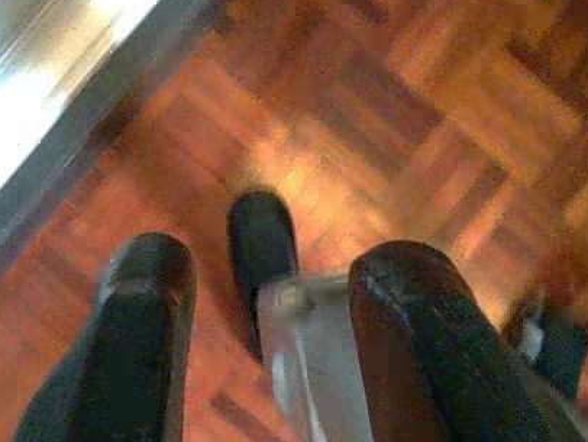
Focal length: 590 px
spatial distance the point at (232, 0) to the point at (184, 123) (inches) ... 6
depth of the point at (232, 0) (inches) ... 26
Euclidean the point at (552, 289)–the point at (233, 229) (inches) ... 14
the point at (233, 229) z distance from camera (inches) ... 25
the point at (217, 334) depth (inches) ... 26
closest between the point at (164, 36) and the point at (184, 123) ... point at (164, 36)
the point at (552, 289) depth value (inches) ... 27
